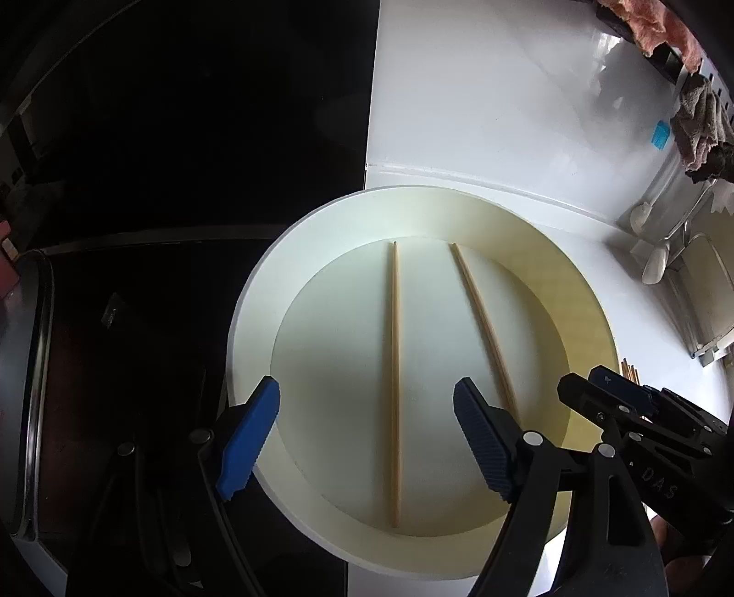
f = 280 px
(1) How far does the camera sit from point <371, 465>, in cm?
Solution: Point <371, 465> sits about 16.7 cm away.
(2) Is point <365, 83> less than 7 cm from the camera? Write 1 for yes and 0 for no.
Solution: 0
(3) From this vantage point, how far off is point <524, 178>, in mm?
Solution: I'd estimate 307 mm.
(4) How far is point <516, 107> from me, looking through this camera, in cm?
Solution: It's about 22.4 cm away.
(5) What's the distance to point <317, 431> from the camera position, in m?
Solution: Its depth is about 0.176 m.
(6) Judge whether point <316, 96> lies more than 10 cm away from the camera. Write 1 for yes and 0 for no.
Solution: 1
